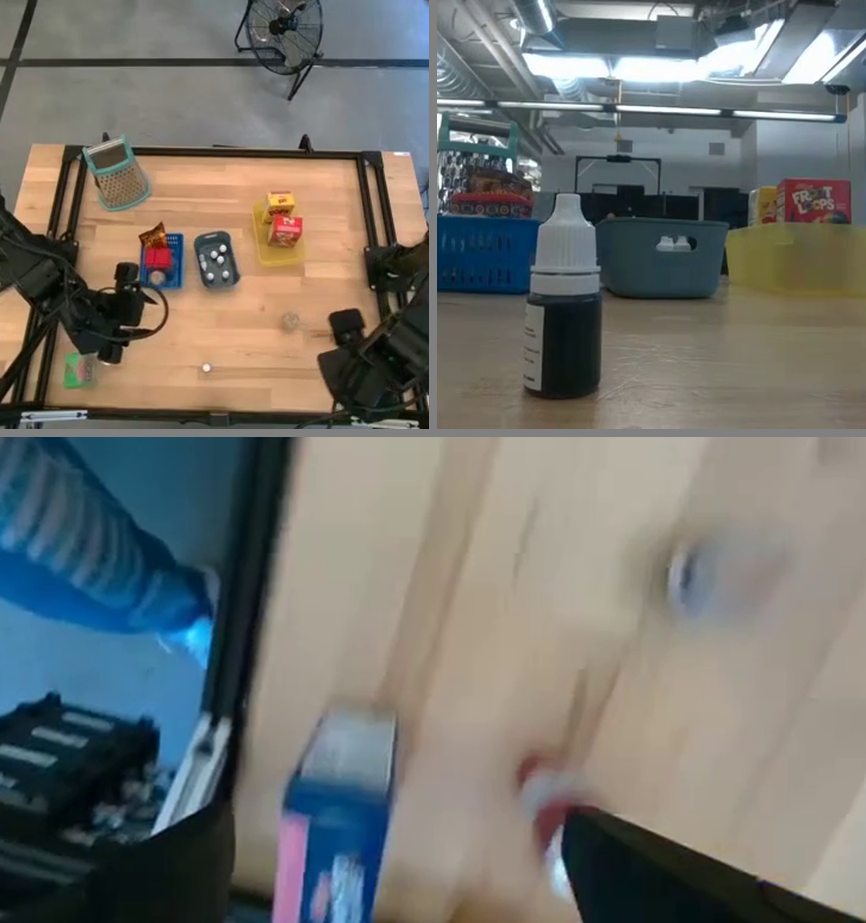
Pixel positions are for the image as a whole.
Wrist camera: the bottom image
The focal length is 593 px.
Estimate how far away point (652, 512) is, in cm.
28.5
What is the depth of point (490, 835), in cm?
34.7
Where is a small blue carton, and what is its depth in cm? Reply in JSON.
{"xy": [338, 835], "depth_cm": 21.7}
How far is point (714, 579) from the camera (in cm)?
29.0
